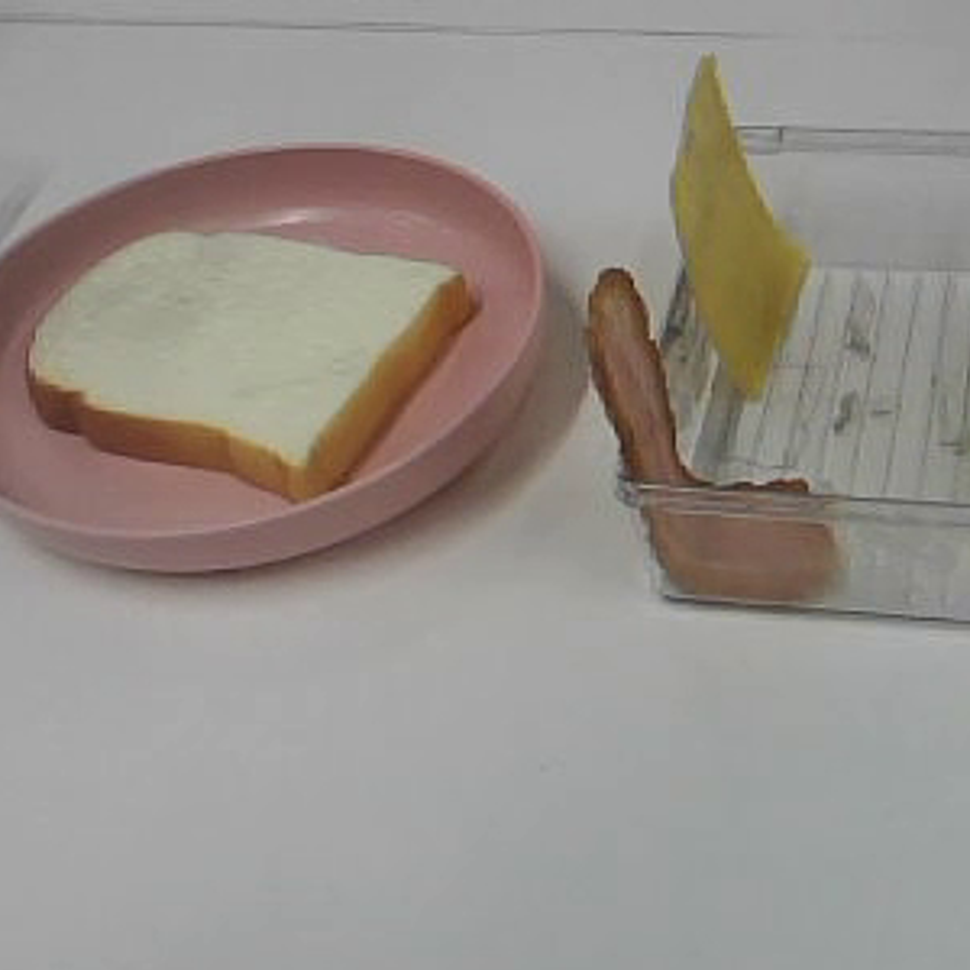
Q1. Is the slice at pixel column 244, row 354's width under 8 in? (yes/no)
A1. Yes.

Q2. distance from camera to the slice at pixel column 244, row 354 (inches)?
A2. 20.9 in.

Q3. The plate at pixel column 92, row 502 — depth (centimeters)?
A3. 51.9 cm.

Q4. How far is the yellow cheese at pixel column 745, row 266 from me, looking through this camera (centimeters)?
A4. 54.1 cm.

